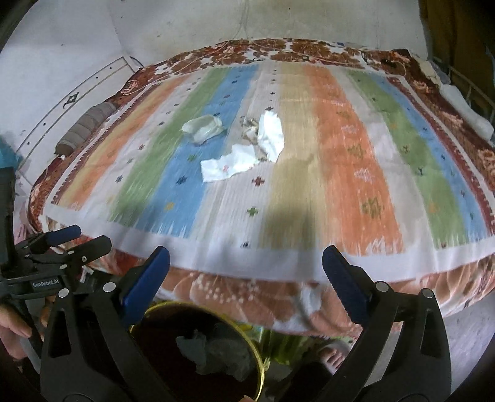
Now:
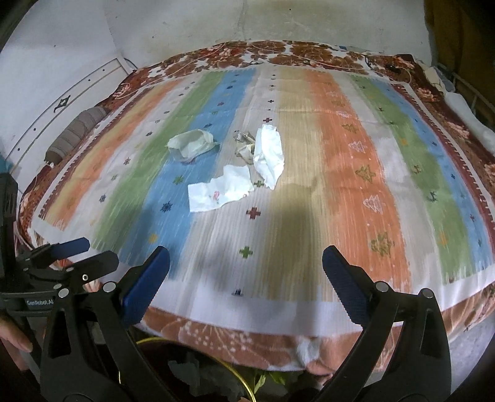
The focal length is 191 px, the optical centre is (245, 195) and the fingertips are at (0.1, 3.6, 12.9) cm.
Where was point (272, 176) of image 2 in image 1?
[274, 153]
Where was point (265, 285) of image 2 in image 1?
[269, 237]
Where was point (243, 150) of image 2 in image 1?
[249, 131]
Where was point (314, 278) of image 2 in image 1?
[312, 232]
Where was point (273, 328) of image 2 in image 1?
[277, 275]
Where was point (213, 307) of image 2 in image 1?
[223, 259]
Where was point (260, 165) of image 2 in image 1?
[263, 143]
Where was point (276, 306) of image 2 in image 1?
[280, 255]
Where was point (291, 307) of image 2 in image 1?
[293, 255]
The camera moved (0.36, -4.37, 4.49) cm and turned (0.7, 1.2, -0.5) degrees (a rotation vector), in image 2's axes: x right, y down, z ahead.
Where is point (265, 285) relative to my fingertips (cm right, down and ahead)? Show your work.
In image 1: (269, 237)
Lens distortion: too large to triangulate
Depth ≈ 20.0 cm
Right of the camera ≈ 2.3 cm
Down from the camera ≈ 10.3 cm
From the fingertips = (right, down, depth) − fingertips = (2.3, 10.3, 20.0) − (0.1, 3.6, 12.9) = (2.2, 6.7, 7.1) cm
Would the fingertips close on that exact spot? no
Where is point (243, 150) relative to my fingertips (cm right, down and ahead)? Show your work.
In image 1: (249, 131)
Lens distortion: too large to triangulate
Depth ≈ 31.2 cm
Right of the camera = (x − centre x) × depth ÷ focal length = (243 − 245) × 31.2 ÷ 191 = -0.3 cm
Down from the camera = (y − centre y) × depth ÷ focal length = (150 − 195) × 31.2 ÷ 191 = -7.4 cm
From the fingertips = (right, down, depth) − fingertips = (-0.3, -7.4, 31.2) − (0.1, 3.6, 12.9) = (-0.4, -11.0, 18.3) cm
Would the fingertips close on that exact spot? no
